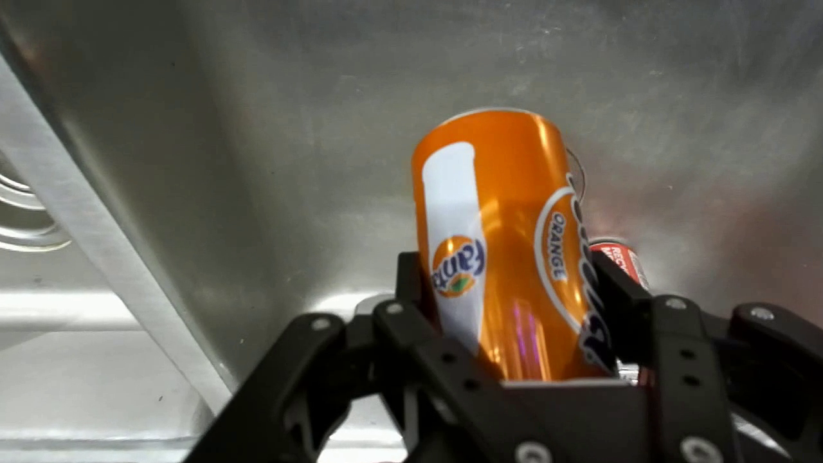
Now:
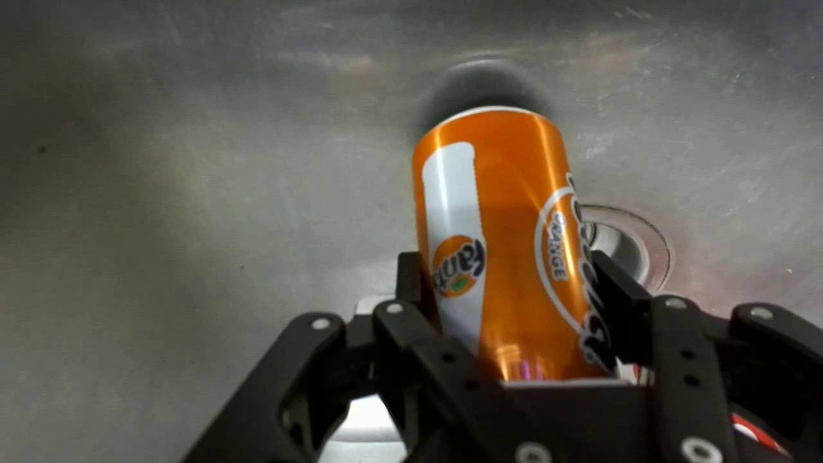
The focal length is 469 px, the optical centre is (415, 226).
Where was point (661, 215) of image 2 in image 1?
[572, 140]
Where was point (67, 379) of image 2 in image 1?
[181, 207]
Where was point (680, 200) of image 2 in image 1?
[583, 128]
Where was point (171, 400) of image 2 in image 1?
[228, 252]
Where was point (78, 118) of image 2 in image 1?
[187, 49]
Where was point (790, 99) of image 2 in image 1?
[644, 53]
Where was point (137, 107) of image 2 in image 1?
[215, 47]
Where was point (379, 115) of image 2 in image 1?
[371, 59]
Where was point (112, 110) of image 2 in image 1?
[202, 48]
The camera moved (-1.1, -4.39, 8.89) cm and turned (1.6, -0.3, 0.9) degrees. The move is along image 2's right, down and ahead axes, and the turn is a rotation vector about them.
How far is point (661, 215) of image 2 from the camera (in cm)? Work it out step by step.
In image 1: (572, 140)
Lens distortion: small
Corrected for the turn = (572, 140) rotated by (-1.6, 0.3, -0.9) degrees = (573, 151)
Shift in x = 573 - 661 = -88 px
Pixels from centre = 573 - 415 = 158 px
Depth = (focal length * move right - pixels from centre * move ahead) / shift = (469 * (-1.1) - 158 * 8.89) / (-88) = (-515.9 - 1404.62) / (-88) = -1920.52 / (-88) = 21.8 cm
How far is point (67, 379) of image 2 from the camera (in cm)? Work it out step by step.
In image 1: (181, 207)
Lens distortion: small
Corrected for the turn = (181, 207) rotated by (-1.6, 0.3, -0.9) degrees = (184, 224)
Shift in y = 224 - 379 = -155 px
Pixels from centre = 224 - 226 = -2 px
Depth = (focal length * move down - pixels from centre * move ahead) / shift = (469 * (-4.39) - (-2) * 8.89) / (-155) = (-2058.91 - (-17.78)) / (-155) = -2041.13 / (-155) = 13.2 cm
